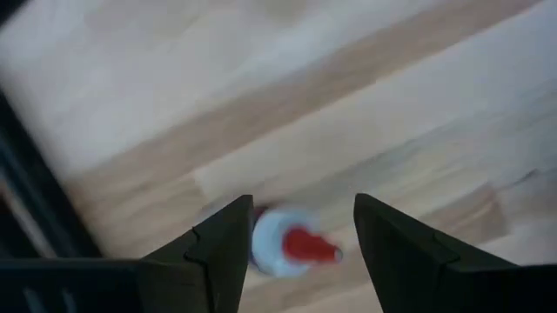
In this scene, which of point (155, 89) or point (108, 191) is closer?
point (155, 89)

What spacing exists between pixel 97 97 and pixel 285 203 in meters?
0.15

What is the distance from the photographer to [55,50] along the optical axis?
7.72 inches

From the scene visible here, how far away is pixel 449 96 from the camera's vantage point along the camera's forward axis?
17.6 cm

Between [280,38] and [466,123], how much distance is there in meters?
0.13

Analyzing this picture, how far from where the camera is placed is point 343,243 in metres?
0.21

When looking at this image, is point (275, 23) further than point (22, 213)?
No

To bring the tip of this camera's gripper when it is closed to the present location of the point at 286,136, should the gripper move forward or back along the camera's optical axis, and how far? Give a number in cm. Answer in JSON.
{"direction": "forward", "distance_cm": 8.3}

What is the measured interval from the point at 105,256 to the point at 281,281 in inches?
5.80

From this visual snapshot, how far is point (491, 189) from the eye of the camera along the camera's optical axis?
18.7 centimetres

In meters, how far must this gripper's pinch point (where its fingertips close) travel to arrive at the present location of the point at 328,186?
0.09

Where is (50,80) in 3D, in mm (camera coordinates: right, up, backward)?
(-166, 57, -202)

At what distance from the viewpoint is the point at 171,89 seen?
194 mm

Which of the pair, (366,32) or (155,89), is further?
(155,89)

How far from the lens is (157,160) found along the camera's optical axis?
0.21 metres

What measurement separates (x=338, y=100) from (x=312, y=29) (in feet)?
0.15

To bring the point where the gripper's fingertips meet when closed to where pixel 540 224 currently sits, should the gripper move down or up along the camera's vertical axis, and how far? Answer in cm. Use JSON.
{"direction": "down", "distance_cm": 2.5}

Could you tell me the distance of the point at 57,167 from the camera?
21.8 centimetres

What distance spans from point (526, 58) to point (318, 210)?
6.23 inches

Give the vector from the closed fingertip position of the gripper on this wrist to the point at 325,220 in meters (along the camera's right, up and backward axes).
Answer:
(0.022, -0.026, -0.095)

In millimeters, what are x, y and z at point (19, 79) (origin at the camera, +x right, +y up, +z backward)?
(-190, 58, -204)

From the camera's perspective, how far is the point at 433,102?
17.8cm

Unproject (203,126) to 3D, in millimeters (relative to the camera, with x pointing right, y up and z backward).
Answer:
(-54, 23, -198)

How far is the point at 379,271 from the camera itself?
0.277 ft

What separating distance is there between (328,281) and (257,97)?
0.484 feet
